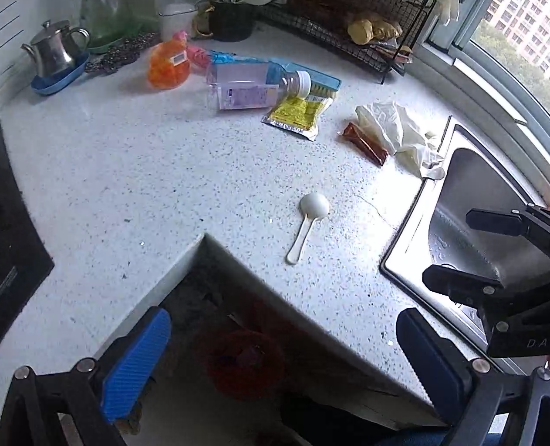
[request] Depth check: which is nearer the camera, the yellow packet at (297, 112) or the steel sink at (473, 182)?
[reply] yellow packet
[request] What distance is there between the white plastic spoon at (308, 221) and the orange bag at (168, 64), in mm? A rough figure will do. Digits only.
[reply] 277
[request] Nearer to camera: the orange bag at (168, 64), or the red bin at (244, 362)?
[reply] orange bag
[request] does the camera sit more than 170 millimeters from the brown sauce packet at (366, 143)
(yes/no)
[reply] Yes
